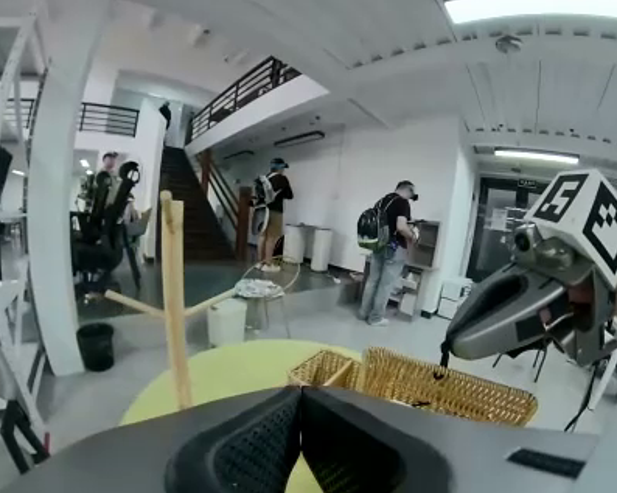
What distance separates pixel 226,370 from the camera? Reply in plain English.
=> Along the camera's viewing axis, pixel 226,370 is 0.46 m out.
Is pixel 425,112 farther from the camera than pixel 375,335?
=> yes
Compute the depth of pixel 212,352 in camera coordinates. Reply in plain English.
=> In camera coordinates, pixel 212,352 has a depth of 0.52 m.
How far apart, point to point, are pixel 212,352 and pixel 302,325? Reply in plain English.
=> Between pixel 212,352 and pixel 302,325, the distance is 2.02 m.
